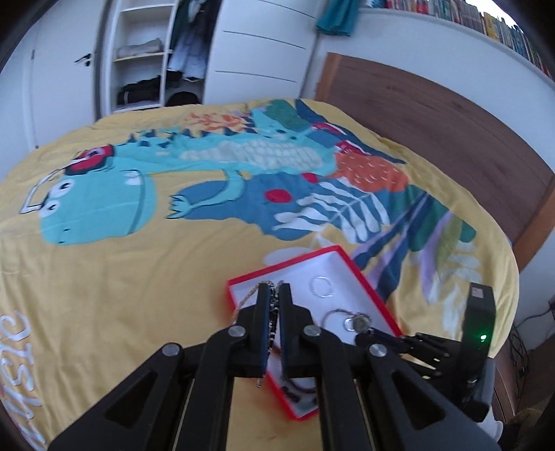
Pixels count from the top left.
the surface at (140, 158) distance from viewpoint (inches)	19.2
the surface at (322, 96) z distance from camera (inches)	47.1
closer one (the surface at (442, 254), the surface at (272, 78))	surface at (442, 254)
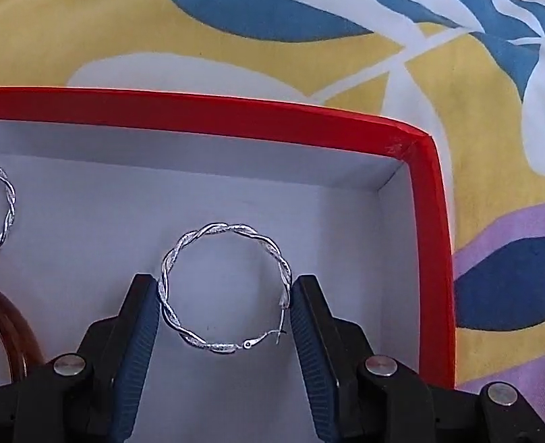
the surface at (237, 165) distance from viewpoint (inches)	5.0
the surface at (191, 429) z distance from camera (inches)	4.2
closer one (the surface at (301, 341), the surface at (469, 262))	surface at (301, 341)
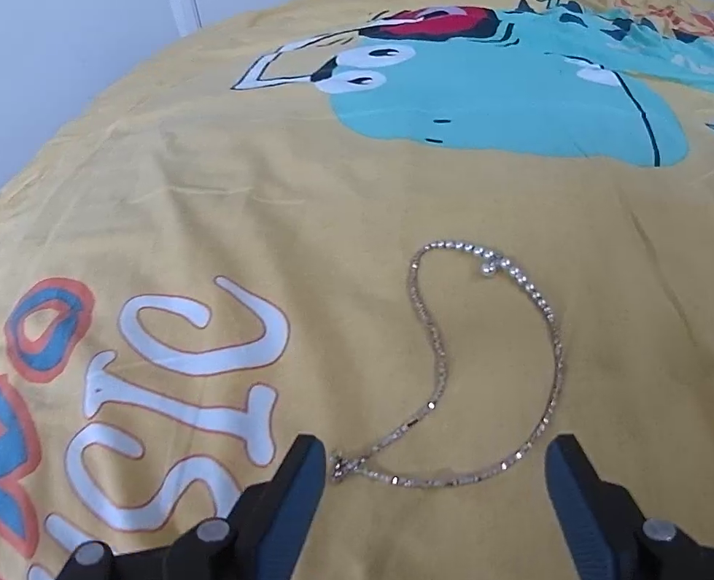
the surface at (407, 417) distance from viewpoint (inches)	7.2
the surface at (434, 93) z distance from camera (inches)	14.7
closer one (the surface at (548, 260), the surface at (633, 2))	surface at (548, 260)
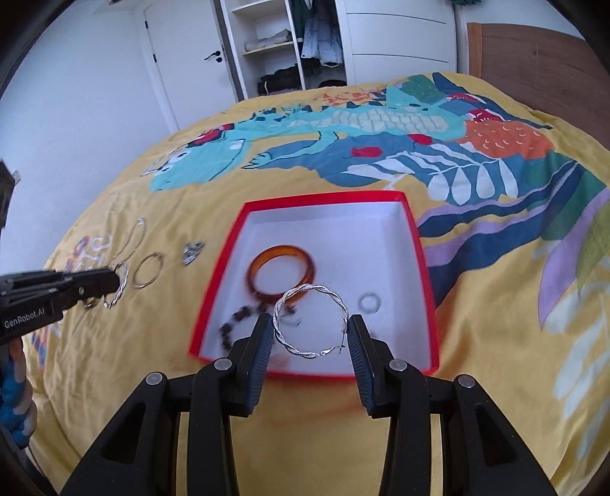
the surface at (307, 317) distance from viewpoint (inches)	8.7
the surface at (425, 86) z distance from camera (inches)	25.7
closer one (the surface at (431, 142), the surface at (178, 255))	surface at (178, 255)
